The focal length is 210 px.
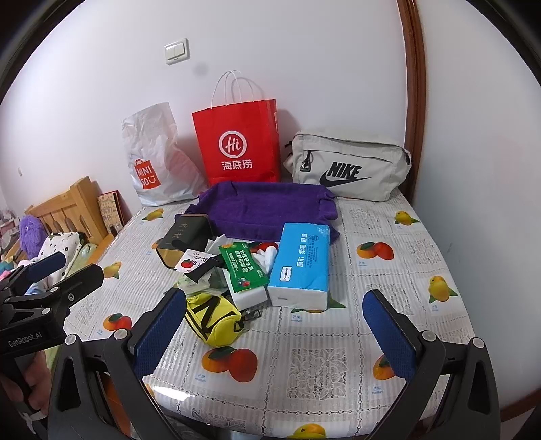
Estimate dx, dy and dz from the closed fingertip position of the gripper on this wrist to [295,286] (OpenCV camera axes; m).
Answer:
(0.028, 0.043, 0.157)

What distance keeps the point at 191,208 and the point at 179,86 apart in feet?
1.516

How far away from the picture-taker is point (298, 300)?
30.1 cm

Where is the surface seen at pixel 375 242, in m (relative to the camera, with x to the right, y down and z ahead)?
(0.219, 0.026, 0.417)

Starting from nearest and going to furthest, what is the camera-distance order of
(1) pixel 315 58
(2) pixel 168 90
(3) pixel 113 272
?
(3) pixel 113 272
(1) pixel 315 58
(2) pixel 168 90

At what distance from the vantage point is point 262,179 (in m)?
0.615

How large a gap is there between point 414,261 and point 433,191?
0.360 metres

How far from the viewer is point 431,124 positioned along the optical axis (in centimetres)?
47.6

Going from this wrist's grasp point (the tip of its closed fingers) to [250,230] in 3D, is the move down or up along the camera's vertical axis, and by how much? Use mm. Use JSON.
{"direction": "up", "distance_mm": 35}

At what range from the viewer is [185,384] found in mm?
217

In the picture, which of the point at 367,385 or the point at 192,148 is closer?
the point at 367,385

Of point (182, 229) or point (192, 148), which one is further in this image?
point (192, 148)

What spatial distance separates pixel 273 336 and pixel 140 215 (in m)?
0.596

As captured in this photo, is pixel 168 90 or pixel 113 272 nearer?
pixel 113 272

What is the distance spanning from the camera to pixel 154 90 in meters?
0.541

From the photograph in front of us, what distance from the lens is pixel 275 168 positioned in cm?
60.2

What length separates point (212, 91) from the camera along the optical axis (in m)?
0.560

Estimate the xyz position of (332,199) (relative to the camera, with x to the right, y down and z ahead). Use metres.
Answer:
(0.153, -0.082, 0.534)

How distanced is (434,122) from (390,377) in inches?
27.71

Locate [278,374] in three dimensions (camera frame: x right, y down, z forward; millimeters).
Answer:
(5, 194, 231)

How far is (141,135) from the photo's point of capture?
45.7 cm

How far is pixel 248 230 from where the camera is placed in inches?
17.62

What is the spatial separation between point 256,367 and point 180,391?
12.2 centimetres

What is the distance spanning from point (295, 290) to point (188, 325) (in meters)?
0.186

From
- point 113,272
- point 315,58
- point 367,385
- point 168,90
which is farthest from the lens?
point 168,90

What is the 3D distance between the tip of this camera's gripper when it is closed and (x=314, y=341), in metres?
0.194

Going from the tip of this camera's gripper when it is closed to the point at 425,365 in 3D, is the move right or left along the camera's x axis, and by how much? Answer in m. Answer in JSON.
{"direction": "right", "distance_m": 0.051}
